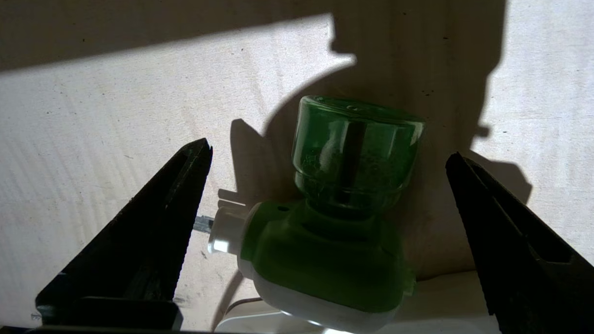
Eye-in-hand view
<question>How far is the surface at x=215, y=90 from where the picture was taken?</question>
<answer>About 151 mm.</answer>
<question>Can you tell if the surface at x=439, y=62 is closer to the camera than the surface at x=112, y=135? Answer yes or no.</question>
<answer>Yes</answer>
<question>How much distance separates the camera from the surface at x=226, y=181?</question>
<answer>165 mm, roughly.</answer>
